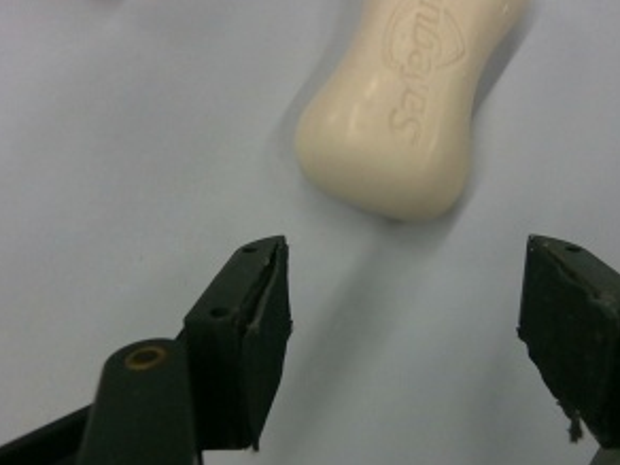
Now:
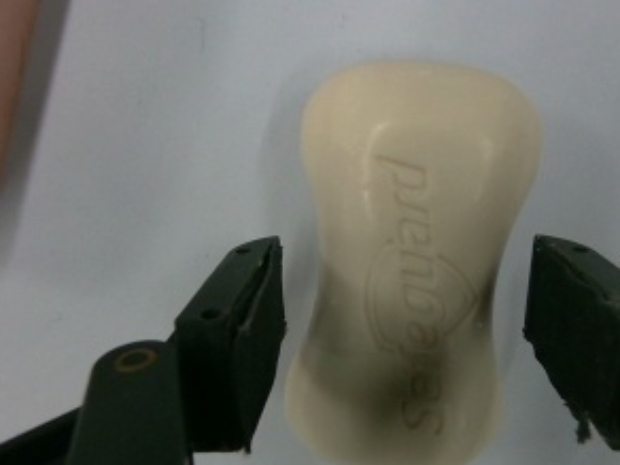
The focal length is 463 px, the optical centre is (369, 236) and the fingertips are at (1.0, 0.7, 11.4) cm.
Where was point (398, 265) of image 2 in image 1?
[416, 10]
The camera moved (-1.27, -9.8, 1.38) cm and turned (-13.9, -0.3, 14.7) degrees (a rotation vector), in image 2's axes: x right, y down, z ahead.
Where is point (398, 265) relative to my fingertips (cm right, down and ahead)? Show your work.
In image 1: (416, 10)
Lens distortion: small
Without the rotation = (416, 10) rotated by (13.9, 0.3, -14.7) degrees = (342, -156)
Parallax in y = -156 - 265 = -421 px
Pixels from centre = -156 - 236 = -392 px
Depth = (focal length * move down - pixels from centre * move ahead) / parallax = (463 * (-9.8) - (-392) * 1.38) / (-421) = (-4537.4 - (-540.96)) / (-421) = -3996.44 / (-421) = 9.5 cm
Right of the camera = (x - centre x) * depth / focal length = (398 - 369) * 9.5 / 463 = 0.6 cm
Down from the camera = (y - centre y) * depth / focal length = (265 - 236) * 9.5 / 463 = 0.6 cm
Offset = (right, down, depth) - fingertips = (0.6, 0.6, 9.5) - (1.0, 0.7, 11.4) = (-0.4, -0.1, -1.9) cm
Is that point where the fingertips would close? yes
